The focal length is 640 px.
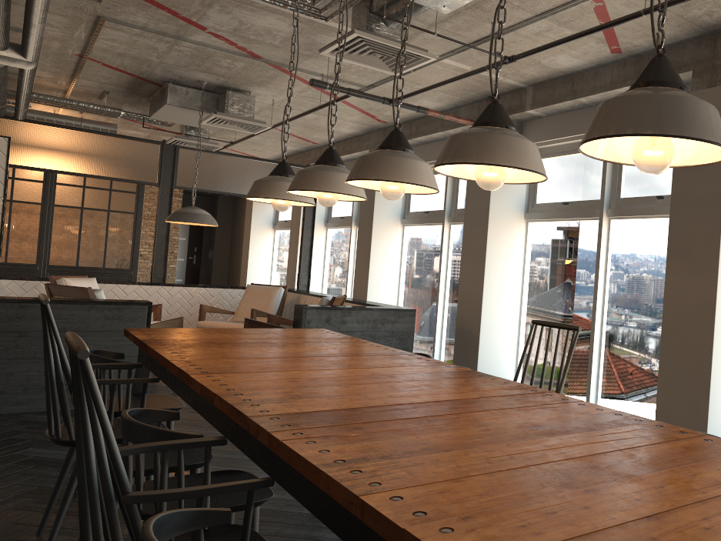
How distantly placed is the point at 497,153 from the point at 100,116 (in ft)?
32.4

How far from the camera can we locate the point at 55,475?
4077mm

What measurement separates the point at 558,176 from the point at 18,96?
221 inches

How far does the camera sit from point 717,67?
4.08 m

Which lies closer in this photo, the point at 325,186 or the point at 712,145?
the point at 712,145

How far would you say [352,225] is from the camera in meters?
10.6

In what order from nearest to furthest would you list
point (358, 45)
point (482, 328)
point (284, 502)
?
point (284, 502) → point (358, 45) → point (482, 328)

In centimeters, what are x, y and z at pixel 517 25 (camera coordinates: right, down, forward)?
(111, -181, 460)

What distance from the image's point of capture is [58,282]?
7.94 metres

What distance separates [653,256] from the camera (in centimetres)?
505

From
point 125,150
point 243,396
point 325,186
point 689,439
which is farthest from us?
point 125,150

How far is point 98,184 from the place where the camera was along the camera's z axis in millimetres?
10665

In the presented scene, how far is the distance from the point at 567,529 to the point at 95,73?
8.02 m

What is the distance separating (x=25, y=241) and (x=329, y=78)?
5.61 meters

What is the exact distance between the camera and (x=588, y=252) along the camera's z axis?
579 cm

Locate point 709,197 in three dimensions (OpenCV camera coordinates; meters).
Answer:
(2.35, -0.51, 3.97)

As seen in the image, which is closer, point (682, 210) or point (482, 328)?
point (682, 210)

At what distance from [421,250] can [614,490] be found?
7489 mm

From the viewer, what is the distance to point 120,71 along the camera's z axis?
7.78 meters

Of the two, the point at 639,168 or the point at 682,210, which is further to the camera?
the point at 682,210

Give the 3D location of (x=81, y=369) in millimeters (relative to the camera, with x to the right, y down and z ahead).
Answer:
(-561, 208, 1588)

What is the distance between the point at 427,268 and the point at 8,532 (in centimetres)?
586

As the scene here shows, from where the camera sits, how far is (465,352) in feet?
21.8
